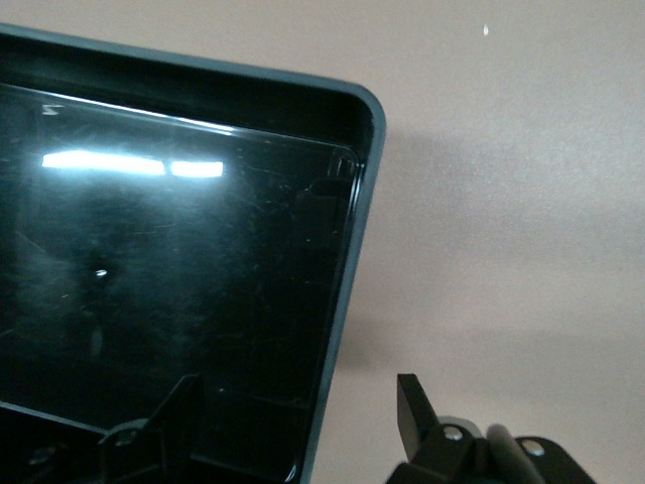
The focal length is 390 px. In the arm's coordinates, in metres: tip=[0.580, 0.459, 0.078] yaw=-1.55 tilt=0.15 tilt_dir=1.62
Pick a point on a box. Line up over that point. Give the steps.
Box: at (171, 282)
Where the gripper would land: (323, 329)
Gap right in the image ~ -0.095 m
Gap up in the image ~ 0.026 m
Image right, in the arm's axes = (cos(yaw), sin(yaw)) = (cos(-1.55), sin(-1.55)) = (0.021, -1.000)
Image up, in the arm's axes = (-sin(yaw), cos(yaw)) = (1.000, 0.021)
Move = gap right * image right + gap up * image up = -0.095 * (0.021, -1.000) + 0.026 * (1.000, 0.021) = (0.024, 0.096) m
New position = tip + move = (0.580, 0.459) + (0.024, 0.096) = (0.604, 0.555) m
Length of the move = sqrt(0.024**2 + 0.096**2) = 0.099 m
Lined up before moving (within 0.02 m)? 0.099 >= 0.02, so no
